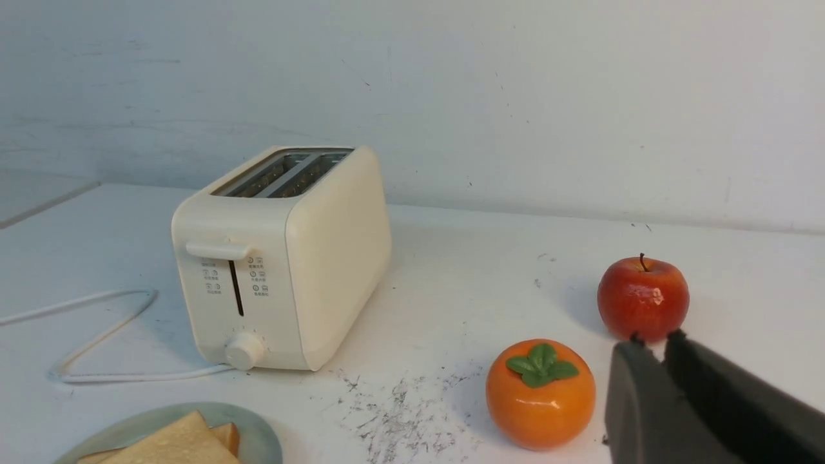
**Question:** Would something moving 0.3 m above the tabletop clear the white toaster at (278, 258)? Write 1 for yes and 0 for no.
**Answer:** 1

